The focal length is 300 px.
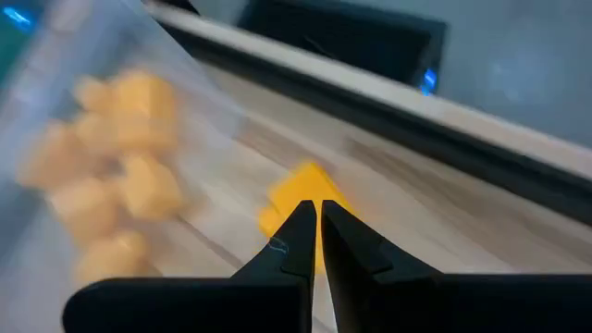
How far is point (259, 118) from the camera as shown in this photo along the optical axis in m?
0.229

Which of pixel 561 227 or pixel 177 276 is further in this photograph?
pixel 177 276

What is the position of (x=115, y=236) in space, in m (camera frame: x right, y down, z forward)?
(-0.148, 0.060, 0.247)

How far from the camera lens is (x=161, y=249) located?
0.235m

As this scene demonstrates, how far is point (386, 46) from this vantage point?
202 millimetres

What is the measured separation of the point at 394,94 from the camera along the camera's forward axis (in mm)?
187

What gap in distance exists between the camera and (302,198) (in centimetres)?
17.6

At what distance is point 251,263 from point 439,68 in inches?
7.20

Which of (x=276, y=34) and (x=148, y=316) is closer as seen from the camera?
(x=148, y=316)

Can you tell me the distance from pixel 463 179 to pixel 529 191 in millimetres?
33

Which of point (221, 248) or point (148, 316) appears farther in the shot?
point (221, 248)

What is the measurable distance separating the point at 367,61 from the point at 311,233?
0.520 ft

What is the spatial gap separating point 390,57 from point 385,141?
5.6 cm

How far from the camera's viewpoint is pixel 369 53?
20.3cm

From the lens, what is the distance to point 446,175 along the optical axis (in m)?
0.184

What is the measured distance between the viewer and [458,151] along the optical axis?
0.179 meters

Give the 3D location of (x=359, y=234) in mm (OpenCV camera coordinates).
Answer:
(17, 18, 78)
